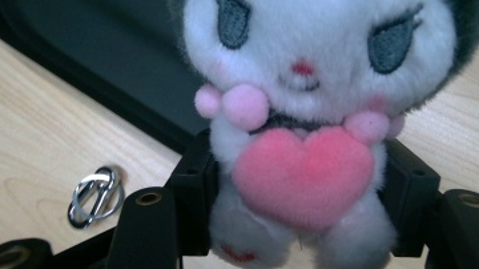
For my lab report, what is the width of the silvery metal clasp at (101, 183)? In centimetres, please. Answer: approx. 3.0 cm
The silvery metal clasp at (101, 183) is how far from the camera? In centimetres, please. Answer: approx. 19.7 cm
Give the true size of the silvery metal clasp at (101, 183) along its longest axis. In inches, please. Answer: approx. 1.7 in
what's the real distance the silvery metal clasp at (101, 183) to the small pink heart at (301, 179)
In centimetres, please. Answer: approx. 17.7 cm
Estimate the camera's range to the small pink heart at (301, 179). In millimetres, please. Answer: approx. 70 mm
